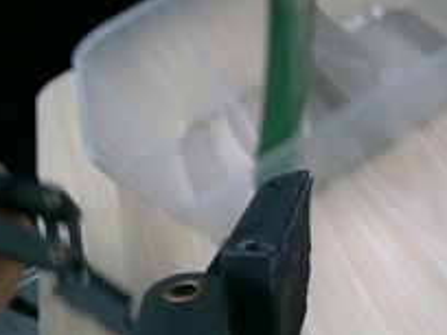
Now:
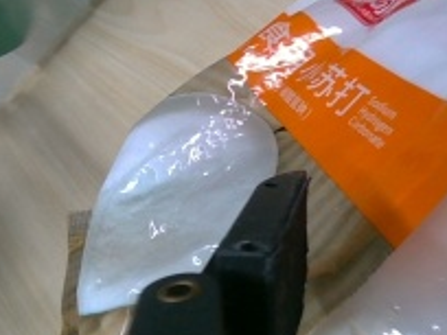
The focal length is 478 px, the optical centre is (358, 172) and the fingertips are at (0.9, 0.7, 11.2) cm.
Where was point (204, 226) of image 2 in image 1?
out of view
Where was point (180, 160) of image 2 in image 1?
out of view
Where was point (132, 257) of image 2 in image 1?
out of view
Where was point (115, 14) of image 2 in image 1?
[386, 180]
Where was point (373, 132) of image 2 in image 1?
out of view
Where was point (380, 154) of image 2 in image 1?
out of view
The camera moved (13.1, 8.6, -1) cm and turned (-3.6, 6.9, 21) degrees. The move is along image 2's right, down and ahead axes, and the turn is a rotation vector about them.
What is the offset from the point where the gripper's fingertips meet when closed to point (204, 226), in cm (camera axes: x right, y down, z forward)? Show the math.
Same point in image 1: out of view, so can't triangulate
Depth by eye ≈ 13.8 cm
Right of the camera = (x − centre x) × depth / focal length = (204 − 358) × 13.8 / 478 = -4.4 cm
Down from the camera = (y − centre y) × depth / focal length = (226 − 172) × 13.8 / 478 = 1.6 cm
From the fingertips = (right, down, depth) − fingertips = (-4.4, 1.6, 13.8) − (0.9, 0.7, 11.2) = (-5.3, 0.9, 2.6) cm
Would closing now pinch that exact spot? no
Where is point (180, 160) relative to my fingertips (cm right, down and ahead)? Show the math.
Same point in image 1: out of view, so can't triangulate
Depth by eye ≈ 16.0 cm
Right of the camera = (x − centre x) × depth / focal length = (180 − 358) × 16.0 / 478 = -6.0 cm
Down from the camera = (y − centre y) × depth / focal length = (160 − 172) × 16.0 / 478 = -0.4 cm
From the fingertips = (right, down, depth) − fingertips = (-6.0, -0.4, 16.0) − (0.9, 0.7, 11.2) = (-6.9, -1.1, 4.8) cm
Would closing now pinch that exact spot? no
